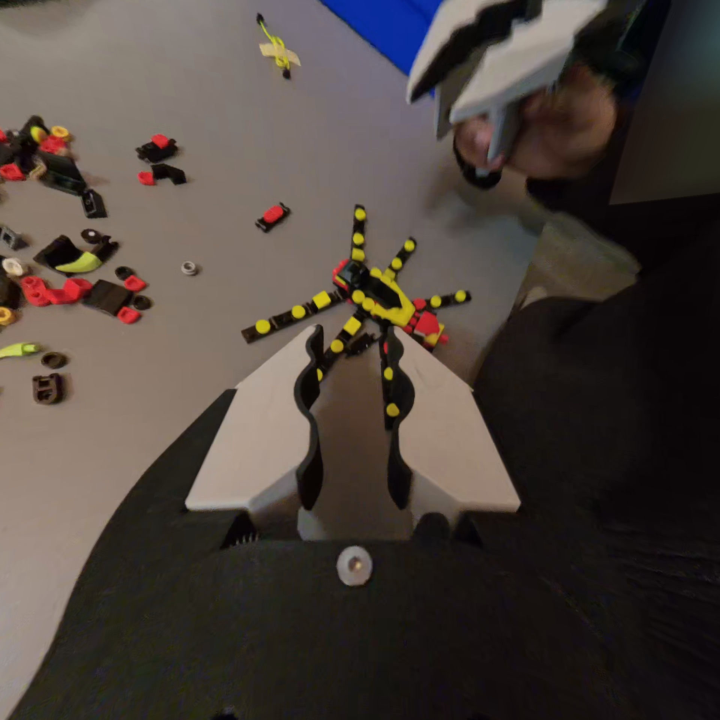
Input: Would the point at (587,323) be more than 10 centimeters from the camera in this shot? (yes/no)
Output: Yes.
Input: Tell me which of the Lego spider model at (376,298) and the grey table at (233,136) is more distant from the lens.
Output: The grey table.
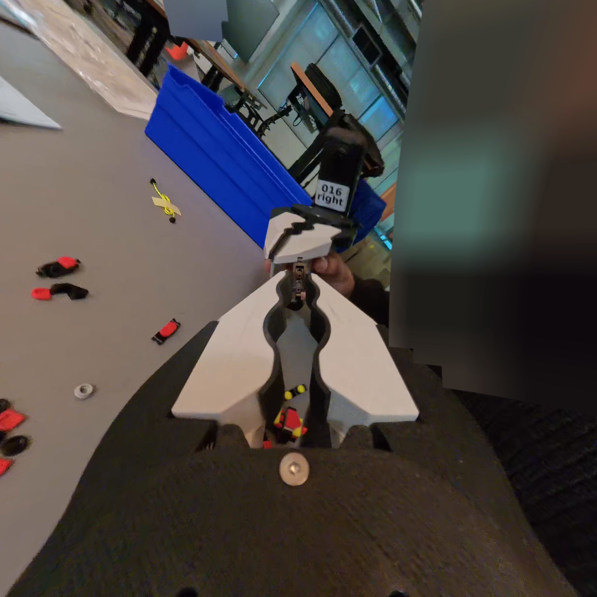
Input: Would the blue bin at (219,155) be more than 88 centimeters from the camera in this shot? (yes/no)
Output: No.
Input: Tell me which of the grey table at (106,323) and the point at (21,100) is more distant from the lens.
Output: The point at (21,100).
